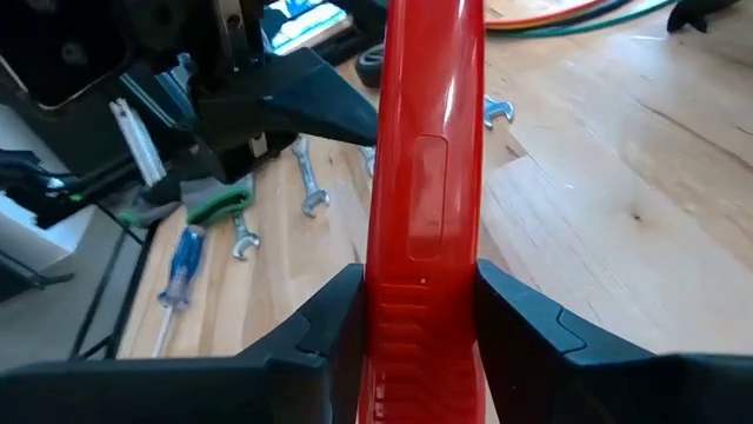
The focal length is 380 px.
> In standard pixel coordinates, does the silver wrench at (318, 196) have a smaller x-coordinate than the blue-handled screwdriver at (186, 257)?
no
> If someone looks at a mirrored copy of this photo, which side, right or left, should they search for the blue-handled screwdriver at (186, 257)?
right
